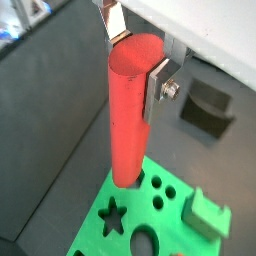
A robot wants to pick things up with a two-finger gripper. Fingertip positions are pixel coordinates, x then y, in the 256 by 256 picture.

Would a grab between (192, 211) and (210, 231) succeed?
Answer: No

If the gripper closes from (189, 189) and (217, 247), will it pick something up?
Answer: Yes

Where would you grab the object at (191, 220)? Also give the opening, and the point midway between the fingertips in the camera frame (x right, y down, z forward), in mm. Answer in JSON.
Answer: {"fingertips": [[192, 233], [210, 203]], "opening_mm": 58, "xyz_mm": [138, 120, 280]}

